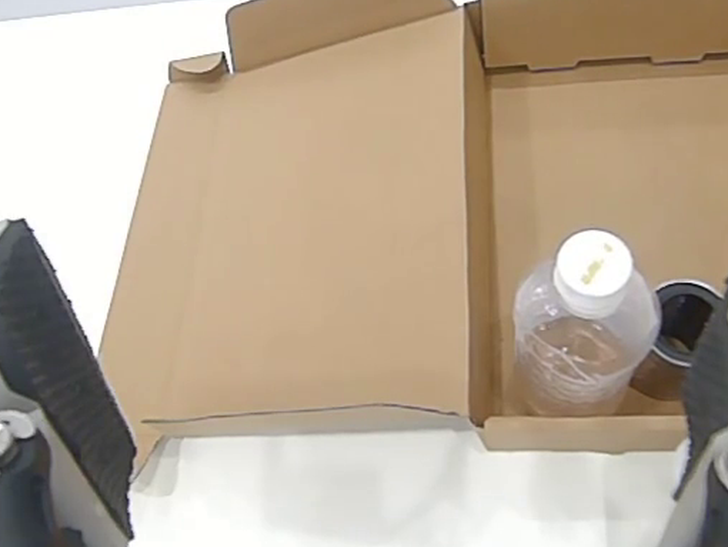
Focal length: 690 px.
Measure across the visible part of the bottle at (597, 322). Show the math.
Actual size ≈ 6.7 cm
Edge pixels: (514, 322), (658, 322)
Size in the image = 658 - 514 = 144 px
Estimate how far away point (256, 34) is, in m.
0.549
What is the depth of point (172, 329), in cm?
47.7
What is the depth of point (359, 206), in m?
0.463
